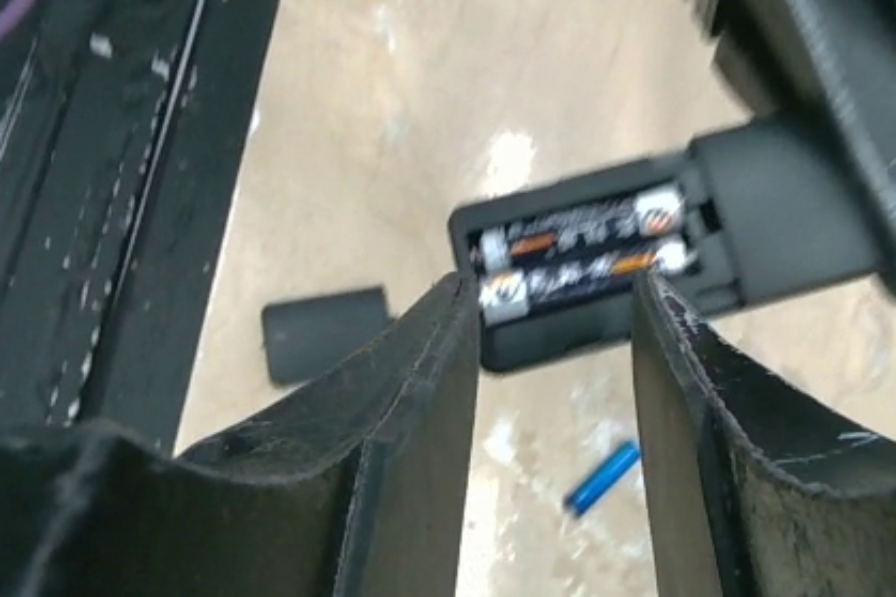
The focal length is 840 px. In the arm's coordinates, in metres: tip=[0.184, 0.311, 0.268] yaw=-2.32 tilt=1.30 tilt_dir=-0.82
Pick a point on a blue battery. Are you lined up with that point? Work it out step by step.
Blue battery: pixel (610, 480)
Going straight down, the gripper lands at: (524, 321)
Error right in the picture: about 0.096 m
Error up in the picture: about -0.011 m
Picture right, in the arm's axes = (cos(yaw), sin(yaw)) = (cos(-2.32), sin(-2.32)) = (-0.681, -0.732)
Picture up, in the arm's axes = (-sin(yaw), cos(yaw)) = (0.732, -0.681)
Move = error right * picture right + error up * picture up = 0.096 * (-0.681, -0.732) + (-0.011) * (0.732, -0.681) = (-0.073, -0.063) m
Goal = tip + move = (0.184, 0.311) + (-0.073, -0.063) = (0.111, 0.248) m
Length of the move = sqrt((-0.073)^2 + (-0.063)^2) = 0.096 m
Lined up (within 0.02 m)? 0.096 >= 0.02, so no
